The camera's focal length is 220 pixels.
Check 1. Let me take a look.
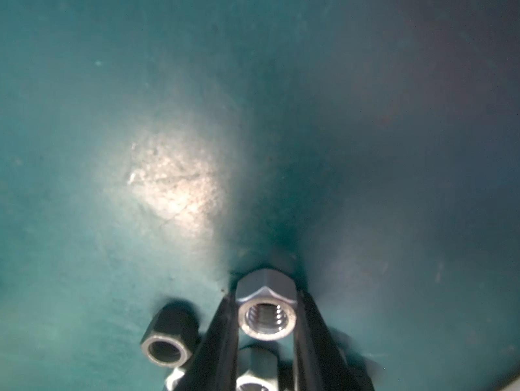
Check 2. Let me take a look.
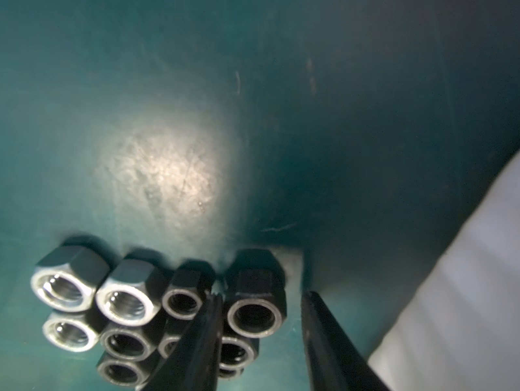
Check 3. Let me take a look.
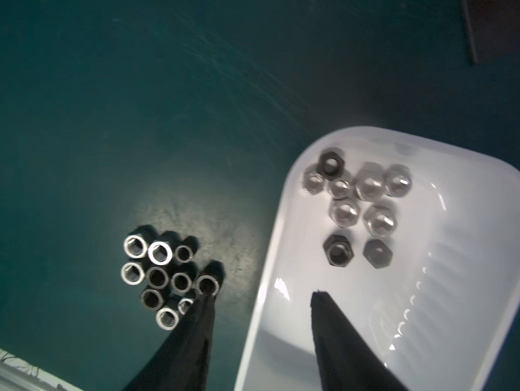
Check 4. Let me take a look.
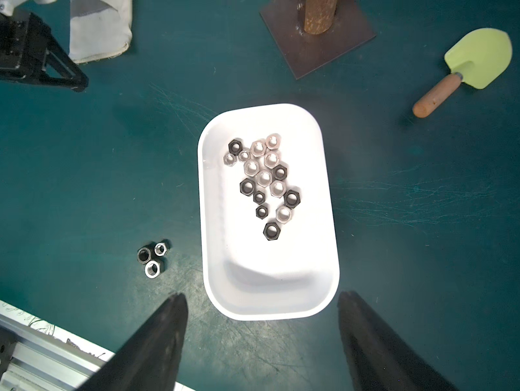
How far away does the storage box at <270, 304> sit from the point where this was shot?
About 0.284 m.

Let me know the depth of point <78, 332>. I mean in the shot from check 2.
About 0.100 m.

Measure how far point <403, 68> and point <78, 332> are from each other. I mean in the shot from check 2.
About 0.160 m.

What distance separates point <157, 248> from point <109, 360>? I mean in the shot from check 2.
About 0.058 m.

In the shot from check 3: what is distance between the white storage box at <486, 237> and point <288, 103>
About 0.187 m.

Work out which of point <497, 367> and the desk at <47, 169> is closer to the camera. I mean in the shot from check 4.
Point <497, 367>.

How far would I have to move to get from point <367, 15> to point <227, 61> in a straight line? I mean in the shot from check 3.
About 0.120 m.

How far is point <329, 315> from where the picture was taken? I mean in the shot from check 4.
About 0.317 m.

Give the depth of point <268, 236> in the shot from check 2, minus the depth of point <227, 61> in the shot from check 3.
-0.103 m.

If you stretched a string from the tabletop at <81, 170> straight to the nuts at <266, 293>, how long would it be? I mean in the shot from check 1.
About 0.074 m.

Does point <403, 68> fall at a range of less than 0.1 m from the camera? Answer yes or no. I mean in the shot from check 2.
Yes.

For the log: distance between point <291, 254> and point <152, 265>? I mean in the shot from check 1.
About 0.055 m.

